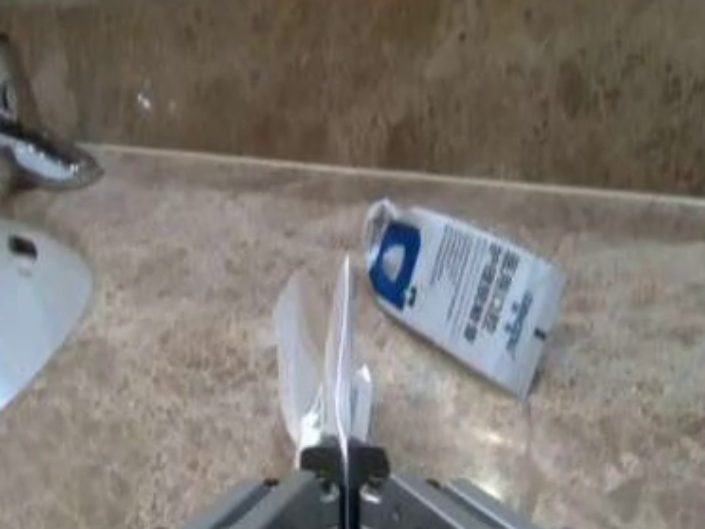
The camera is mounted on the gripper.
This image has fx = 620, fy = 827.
Q1. Point to the blue-labelled sachet, then give the depth in mm.
A1. (463,292), 326 mm

Q2. How far into the scene is the surface at (542,19), counting from the camera?
A2. approximately 423 mm

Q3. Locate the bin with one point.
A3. no bin visible

